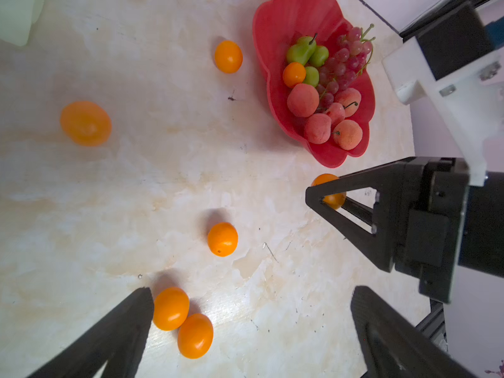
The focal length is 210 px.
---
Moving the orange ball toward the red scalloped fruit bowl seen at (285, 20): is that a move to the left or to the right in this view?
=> right
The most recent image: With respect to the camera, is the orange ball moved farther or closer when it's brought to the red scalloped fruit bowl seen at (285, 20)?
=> farther
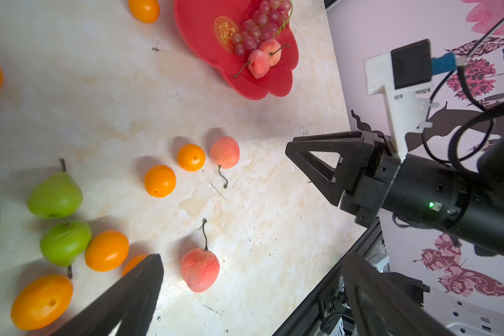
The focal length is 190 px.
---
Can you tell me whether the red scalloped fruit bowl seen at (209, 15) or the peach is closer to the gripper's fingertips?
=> peach
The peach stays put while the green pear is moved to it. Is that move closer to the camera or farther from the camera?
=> farther
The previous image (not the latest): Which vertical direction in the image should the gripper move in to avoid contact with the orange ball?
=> up
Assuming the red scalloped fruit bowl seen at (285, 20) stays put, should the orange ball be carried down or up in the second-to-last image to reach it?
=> up
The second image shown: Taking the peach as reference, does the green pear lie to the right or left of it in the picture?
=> left
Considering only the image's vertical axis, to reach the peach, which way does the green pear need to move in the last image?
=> up
